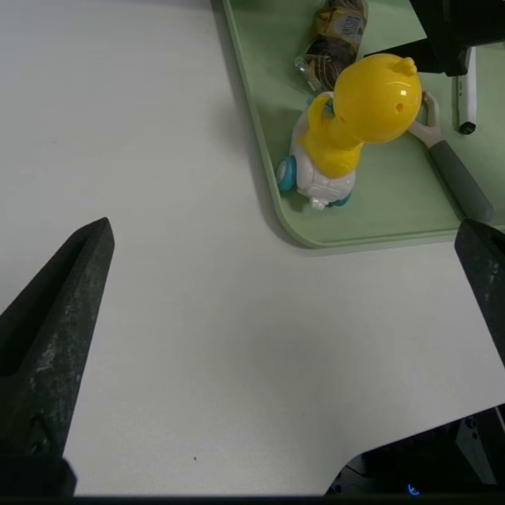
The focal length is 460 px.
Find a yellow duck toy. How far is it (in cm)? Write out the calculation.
Position in the image: (359, 115)
Edges: (297, 189), (407, 58)
Span in the image = √((407 - 297)² + (189 - 58)²) = 171 px
Actual span ≈ 11.0 cm
Depth = focal length × actual span / span in the image = 460 × 11.0 / 171 = 29.6 cm
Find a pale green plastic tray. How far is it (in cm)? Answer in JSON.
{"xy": [398, 210], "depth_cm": 39.3}
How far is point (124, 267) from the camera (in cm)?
29.0
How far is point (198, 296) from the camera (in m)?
0.302
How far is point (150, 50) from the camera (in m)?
0.354
